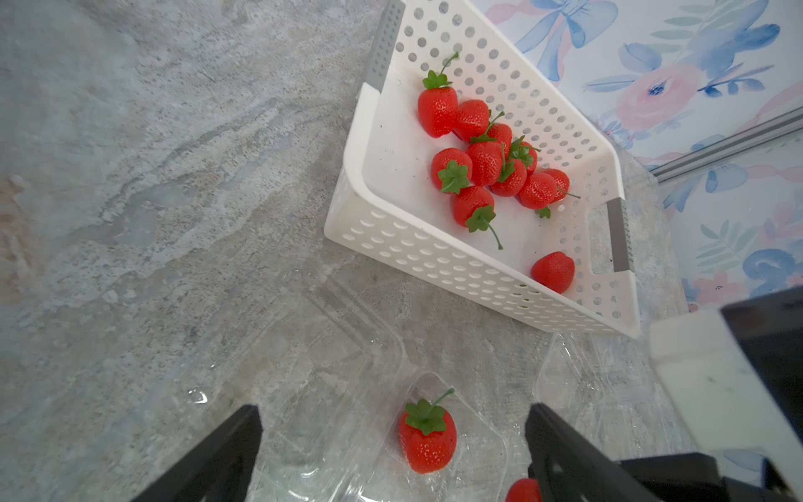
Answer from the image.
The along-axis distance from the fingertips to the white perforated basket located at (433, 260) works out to 0.107 metres.
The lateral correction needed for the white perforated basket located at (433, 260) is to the right.
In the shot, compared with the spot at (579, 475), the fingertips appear higher.
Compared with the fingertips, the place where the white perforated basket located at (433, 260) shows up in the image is higher.
